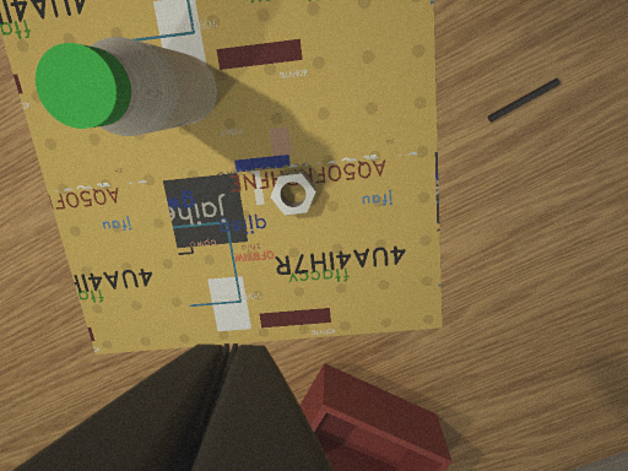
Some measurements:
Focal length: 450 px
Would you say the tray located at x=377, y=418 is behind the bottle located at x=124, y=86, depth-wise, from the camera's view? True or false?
true

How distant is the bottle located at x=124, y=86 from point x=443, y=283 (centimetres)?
23.8

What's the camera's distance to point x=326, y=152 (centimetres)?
29.1

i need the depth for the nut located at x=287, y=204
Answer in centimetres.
29.3

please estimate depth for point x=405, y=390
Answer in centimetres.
34.4

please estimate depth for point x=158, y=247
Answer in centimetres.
31.6

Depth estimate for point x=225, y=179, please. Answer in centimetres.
29.9

